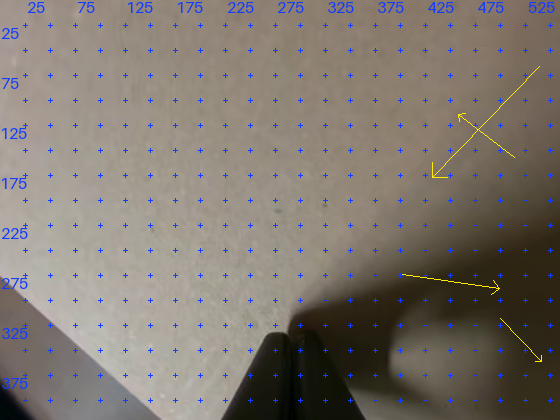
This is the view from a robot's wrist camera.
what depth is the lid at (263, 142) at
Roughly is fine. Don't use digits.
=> Eight centimetres.
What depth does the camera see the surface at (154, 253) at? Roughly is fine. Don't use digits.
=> Ten centimetres.
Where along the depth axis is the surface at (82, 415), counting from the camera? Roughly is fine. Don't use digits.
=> Thirty-two centimetres.
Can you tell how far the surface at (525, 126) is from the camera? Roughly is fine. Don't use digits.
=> Seven centimetres.
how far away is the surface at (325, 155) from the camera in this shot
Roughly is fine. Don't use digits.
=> Eight centimetres.
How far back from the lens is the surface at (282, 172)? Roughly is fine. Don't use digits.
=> Eight centimetres.
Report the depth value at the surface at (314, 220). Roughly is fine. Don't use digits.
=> Eight centimetres.
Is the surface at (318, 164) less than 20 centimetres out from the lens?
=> Yes.
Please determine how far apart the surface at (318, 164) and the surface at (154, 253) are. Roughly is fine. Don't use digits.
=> Four centimetres.
